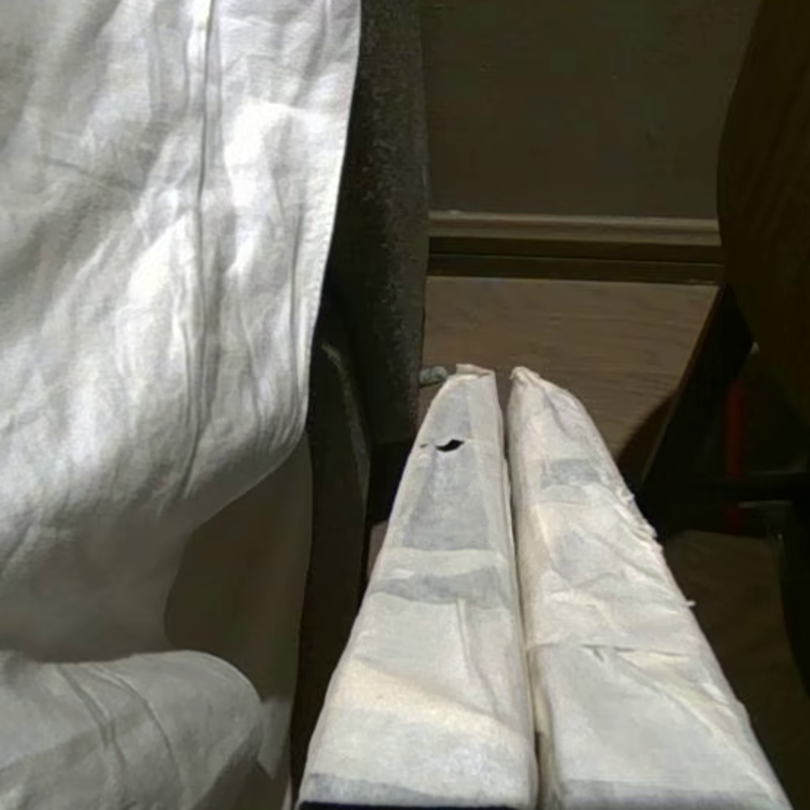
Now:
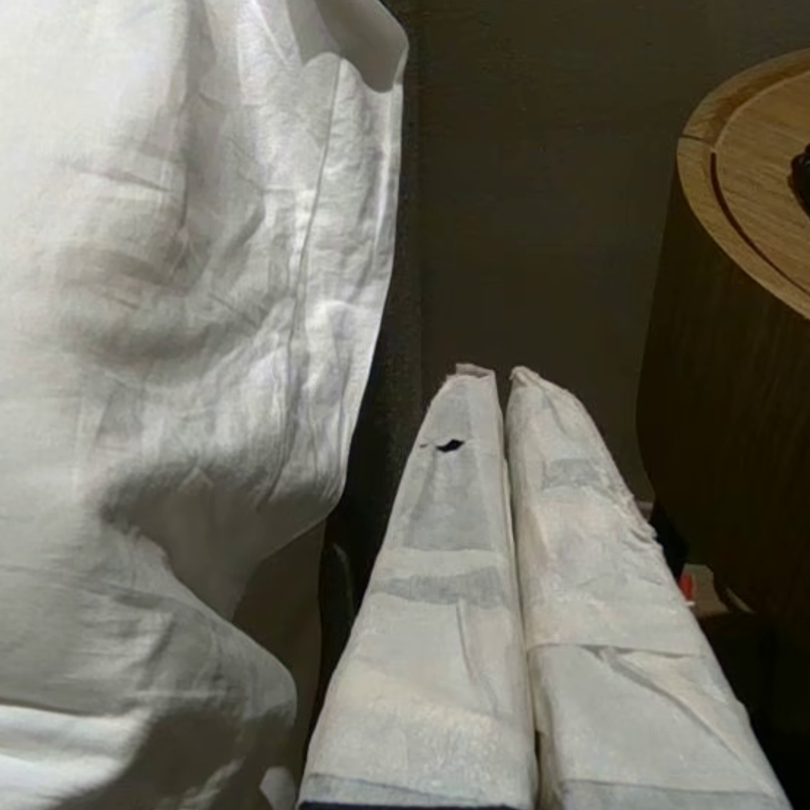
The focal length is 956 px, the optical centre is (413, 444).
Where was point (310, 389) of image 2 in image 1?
[240, 273]
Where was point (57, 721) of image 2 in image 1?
out of view
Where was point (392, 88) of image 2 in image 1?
out of view
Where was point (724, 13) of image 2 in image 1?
out of view
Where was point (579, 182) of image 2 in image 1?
out of view
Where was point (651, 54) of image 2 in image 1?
out of view
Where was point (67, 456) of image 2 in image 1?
out of view
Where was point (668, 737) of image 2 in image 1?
on the gripper
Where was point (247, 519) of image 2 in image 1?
[153, 530]
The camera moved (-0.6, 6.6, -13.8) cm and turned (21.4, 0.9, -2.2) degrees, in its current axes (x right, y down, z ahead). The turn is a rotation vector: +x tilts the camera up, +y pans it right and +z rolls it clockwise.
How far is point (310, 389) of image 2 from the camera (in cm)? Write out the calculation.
In image 1: (240, 273)
Lens distortion: small
Without the rotation = (240, 273) rotated by (-21.4, -0.9, 2.2) degrees = (224, 627)
Parallax in y = 627 - 389 = 238 px
Pixels from centre = 627 - 444 = 183 px
Depth = (focal length * move down - pixels from centre * move ahead) / parallax = (956 * 6.6 - 183 * (-13.8)) / 238 = (6309.6 - (-2525.4)) / 238 = 8835 / 238 = 37.1 cm
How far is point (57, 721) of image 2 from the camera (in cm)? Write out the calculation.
In image 1: out of view, so can't triangulate
Depth ~ 25.3 cm
